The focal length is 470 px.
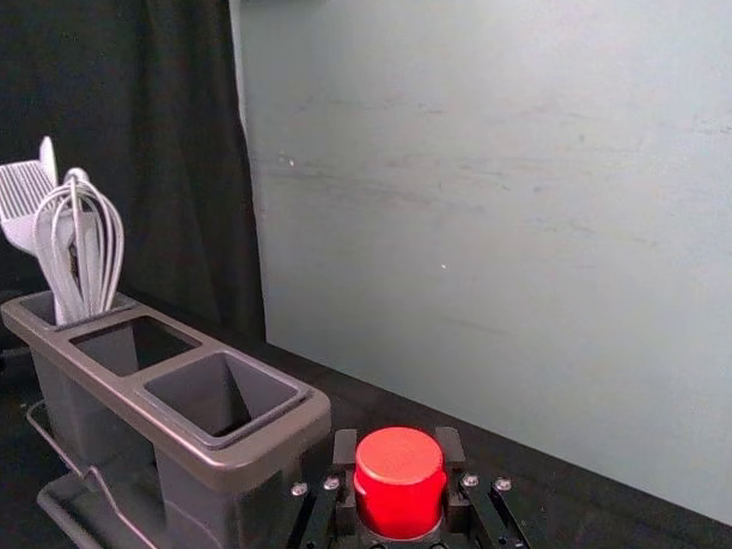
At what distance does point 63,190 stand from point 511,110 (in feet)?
1.803

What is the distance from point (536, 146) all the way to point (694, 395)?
0.384 m

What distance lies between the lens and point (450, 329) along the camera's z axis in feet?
2.593

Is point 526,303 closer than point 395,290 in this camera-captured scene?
Yes

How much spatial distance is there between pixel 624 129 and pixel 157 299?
0.703m

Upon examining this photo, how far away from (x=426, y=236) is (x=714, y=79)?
0.408 meters

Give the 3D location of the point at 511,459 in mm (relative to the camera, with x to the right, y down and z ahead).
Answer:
(123, 158, 399)

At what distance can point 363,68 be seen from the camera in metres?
0.739

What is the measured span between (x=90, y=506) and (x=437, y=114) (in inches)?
24.35

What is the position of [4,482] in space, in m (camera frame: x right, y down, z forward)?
(-0.283, 0.163, 0.365)

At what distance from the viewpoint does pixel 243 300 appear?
99.5 centimetres

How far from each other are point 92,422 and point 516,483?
12.21 inches

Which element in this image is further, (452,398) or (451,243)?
(452,398)

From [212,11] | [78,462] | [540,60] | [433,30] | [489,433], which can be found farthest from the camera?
[212,11]

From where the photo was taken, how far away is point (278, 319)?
1.037m

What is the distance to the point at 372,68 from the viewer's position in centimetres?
73.1

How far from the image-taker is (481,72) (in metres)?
0.640

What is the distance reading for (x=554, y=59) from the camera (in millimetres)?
585

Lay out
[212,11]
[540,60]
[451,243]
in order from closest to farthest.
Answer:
[540,60]
[451,243]
[212,11]

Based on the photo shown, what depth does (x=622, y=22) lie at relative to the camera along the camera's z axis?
536mm

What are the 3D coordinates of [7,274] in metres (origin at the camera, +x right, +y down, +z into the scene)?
(-0.587, 0.000, 0.763)

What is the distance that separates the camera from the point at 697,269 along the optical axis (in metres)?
0.564
